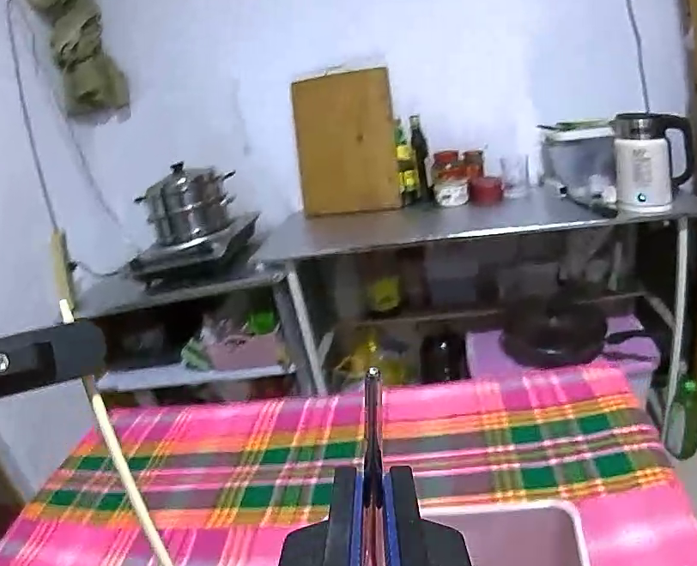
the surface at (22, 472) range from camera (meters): 1.26
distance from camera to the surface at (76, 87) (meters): 1.55
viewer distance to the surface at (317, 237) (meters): 1.45
